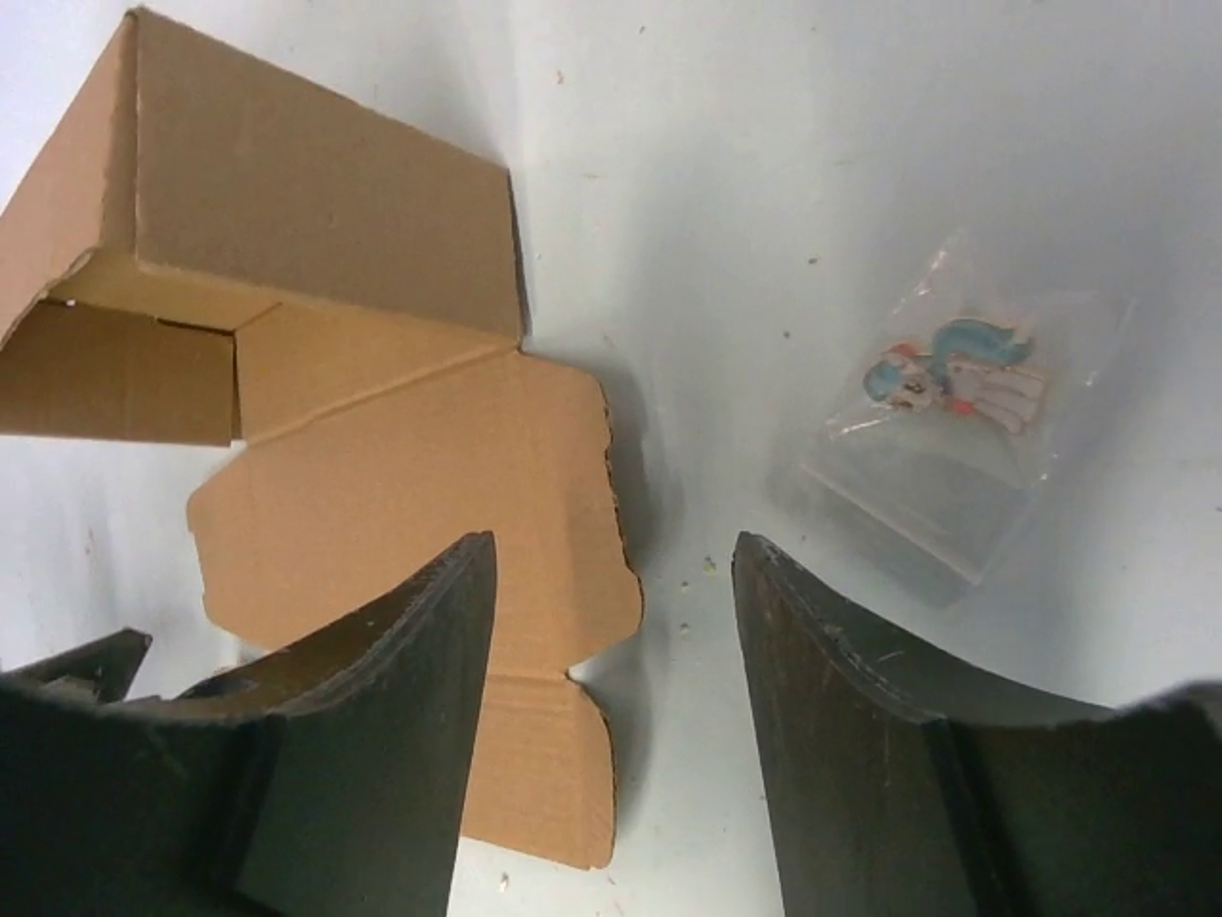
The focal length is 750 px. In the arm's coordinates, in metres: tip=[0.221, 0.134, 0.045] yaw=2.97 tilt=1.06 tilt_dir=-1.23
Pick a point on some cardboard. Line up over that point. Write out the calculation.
Cardboard: at (243, 256)
Going straight down, the gripper lands at: (712, 523)
Gap right in the picture ≈ -0.056 m
Gap up in the picture ≈ 0.057 m
Picture right, in the arm's axes = (cos(yaw), sin(yaw)) = (cos(2.97), sin(2.97)) = (-0.985, 0.171)
Picture up, in the arm's axes = (-sin(yaw), cos(yaw)) = (-0.171, -0.985)
Move = gap right · picture right + gap up · picture up = -0.056 · (-0.985, 0.171) + 0.057 · (-0.171, -0.985) = (0.045, -0.066) m
Target = tip + move = (0.221, 0.134) + (0.045, -0.066) = (0.266, 0.068) m
Length of the move = √(0.045² + (-0.066)²) = 0.080 m
Lined up before the move (within 0.02 m)? 0.080 ≥ 0.02, so no
